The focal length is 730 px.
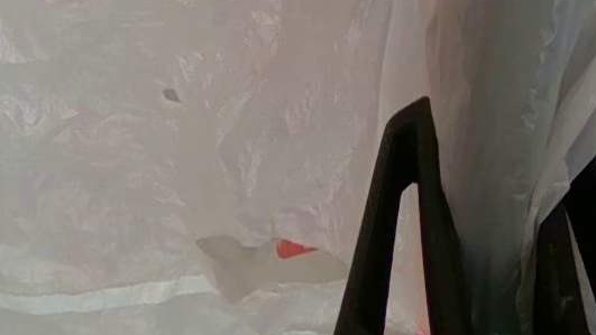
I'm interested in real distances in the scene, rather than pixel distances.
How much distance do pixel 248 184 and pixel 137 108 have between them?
48 mm

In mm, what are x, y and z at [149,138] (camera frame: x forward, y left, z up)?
(282, 53, 11)

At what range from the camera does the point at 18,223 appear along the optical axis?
30.0 centimetres

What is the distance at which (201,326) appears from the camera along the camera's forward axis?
30.3cm

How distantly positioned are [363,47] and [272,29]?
0.106 feet

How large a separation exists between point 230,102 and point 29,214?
9.1cm

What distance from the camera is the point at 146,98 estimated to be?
0.277 m

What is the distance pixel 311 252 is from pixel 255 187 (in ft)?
0.104

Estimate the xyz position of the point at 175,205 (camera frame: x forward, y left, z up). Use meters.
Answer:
(0.289, 0.045, -0.014)

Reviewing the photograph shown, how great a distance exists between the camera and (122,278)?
300 millimetres

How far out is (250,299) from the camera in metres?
0.290

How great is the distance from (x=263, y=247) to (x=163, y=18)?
91 millimetres

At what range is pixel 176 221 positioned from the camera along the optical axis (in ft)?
0.955

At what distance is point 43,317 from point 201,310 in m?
0.060

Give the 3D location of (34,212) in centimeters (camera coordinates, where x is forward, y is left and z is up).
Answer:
(29.8, 9.8, -1.7)

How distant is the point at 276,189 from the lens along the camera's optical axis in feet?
0.903

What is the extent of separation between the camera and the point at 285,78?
10.43 inches

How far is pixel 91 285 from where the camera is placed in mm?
301
